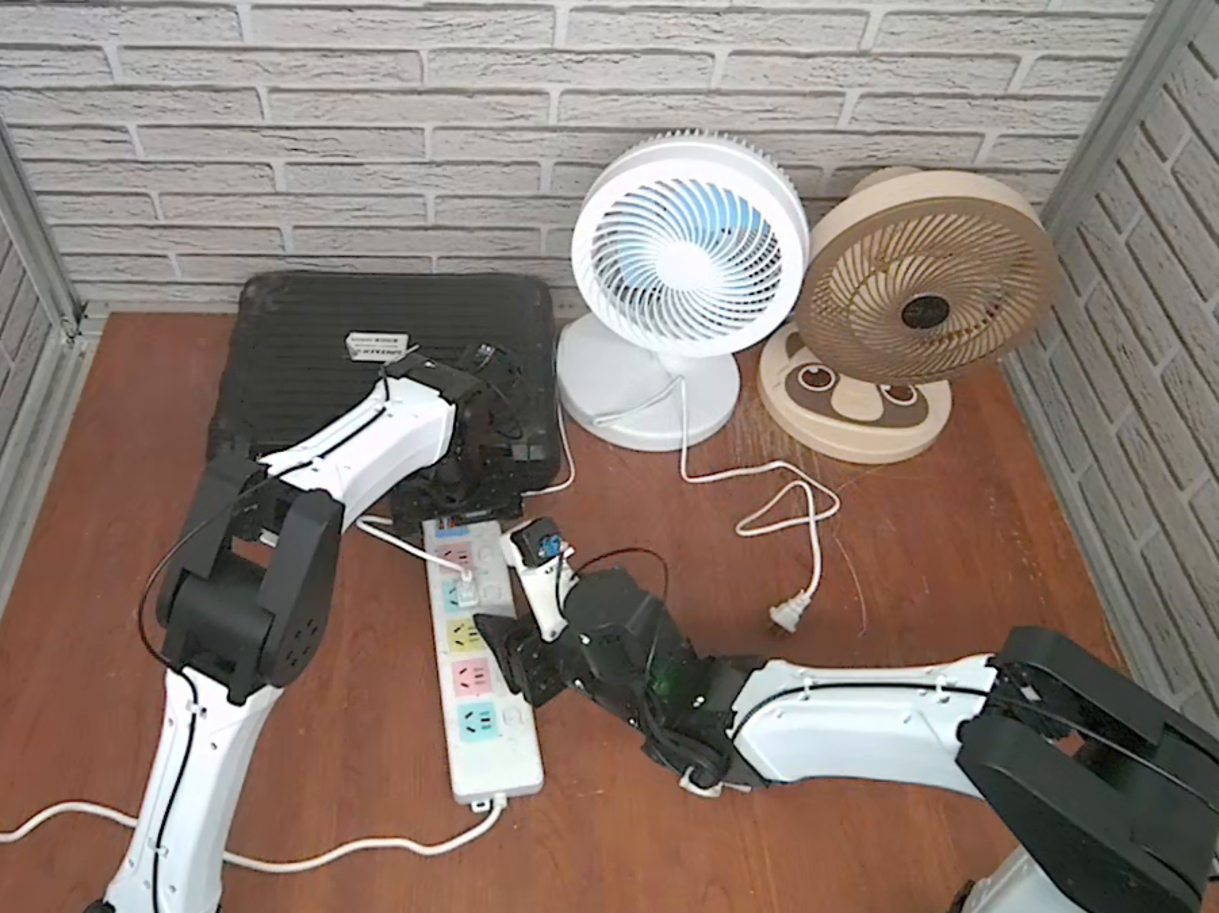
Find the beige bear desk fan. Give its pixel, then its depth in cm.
(917, 283), 92.0 cm
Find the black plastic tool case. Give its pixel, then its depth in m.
(301, 344), 1.088 m
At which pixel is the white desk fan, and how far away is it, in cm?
(685, 269), 93.7 cm
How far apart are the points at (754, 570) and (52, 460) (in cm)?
77.7
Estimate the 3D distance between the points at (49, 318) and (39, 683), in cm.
50.7
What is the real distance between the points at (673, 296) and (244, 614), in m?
0.534
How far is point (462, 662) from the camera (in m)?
0.909
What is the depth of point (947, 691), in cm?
52.3
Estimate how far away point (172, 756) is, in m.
0.626
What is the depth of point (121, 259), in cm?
120.7
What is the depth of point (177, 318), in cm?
123.6
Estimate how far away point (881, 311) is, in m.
0.949
